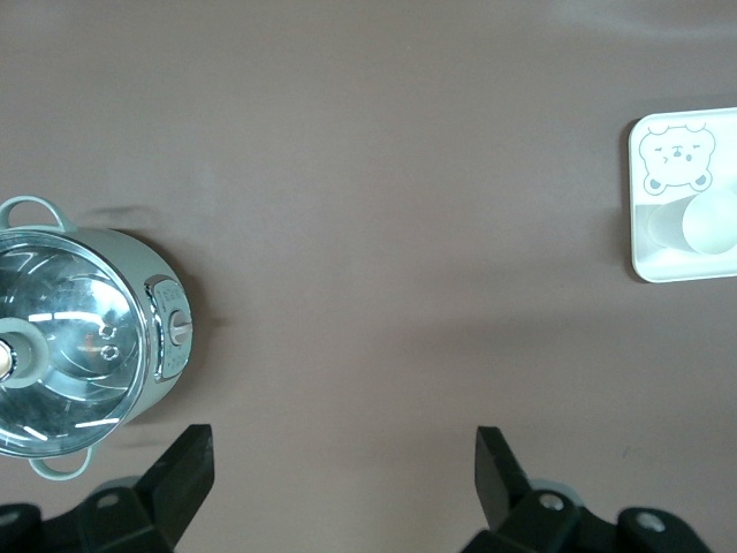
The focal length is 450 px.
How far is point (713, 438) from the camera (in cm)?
62.7
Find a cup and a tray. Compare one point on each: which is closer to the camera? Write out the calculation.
Cup: pixel (711, 221), depth: about 51.4 cm
Tray: pixel (689, 265), depth: about 59.8 cm
Compare the depths: 51.4 < 59.8
Answer: cup
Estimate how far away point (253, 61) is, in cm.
57.0
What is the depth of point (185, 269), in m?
0.592
